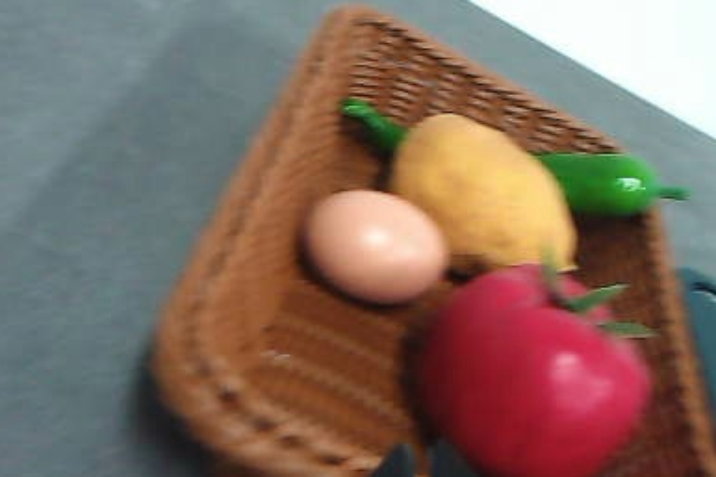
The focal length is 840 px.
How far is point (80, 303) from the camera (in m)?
0.292
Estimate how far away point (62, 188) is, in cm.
32.7
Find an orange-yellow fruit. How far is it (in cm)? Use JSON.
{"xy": [486, 188], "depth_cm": 35.9}
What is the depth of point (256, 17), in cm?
51.2
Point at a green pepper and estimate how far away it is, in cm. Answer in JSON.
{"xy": [603, 179], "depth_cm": 41.8}
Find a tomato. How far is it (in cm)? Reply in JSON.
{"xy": [533, 383], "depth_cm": 26.7}
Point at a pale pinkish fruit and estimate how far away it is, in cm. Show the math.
Location: (373, 244)
Opposite edges: (308, 214), (441, 281)
Size in the image = √((441 - 308)² + (281 - 214)²) = 149 px
Physical size ≈ 6.1 cm
Distance from the camera = focal length × physical size / size in the image = 840 × 6.1 / 149 = 34.4 cm
